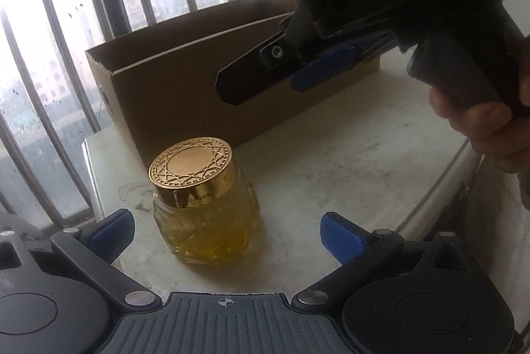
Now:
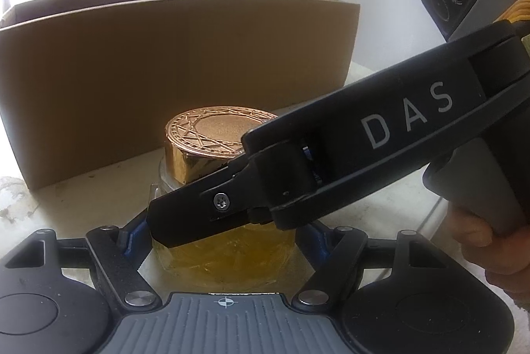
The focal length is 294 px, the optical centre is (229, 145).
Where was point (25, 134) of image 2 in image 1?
[152, 143]
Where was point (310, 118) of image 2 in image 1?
moved
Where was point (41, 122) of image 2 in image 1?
[164, 133]
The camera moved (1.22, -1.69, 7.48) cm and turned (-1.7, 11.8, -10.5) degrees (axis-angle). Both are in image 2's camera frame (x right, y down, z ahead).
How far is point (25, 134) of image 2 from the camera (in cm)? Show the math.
Match in image 1: (152, 143)
Lens distortion: too large to triangulate
Depth ≈ 14.2 cm
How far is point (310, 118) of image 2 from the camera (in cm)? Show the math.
Match in image 1: it moved, so can't triangulate
Depth ≈ 6.2 cm
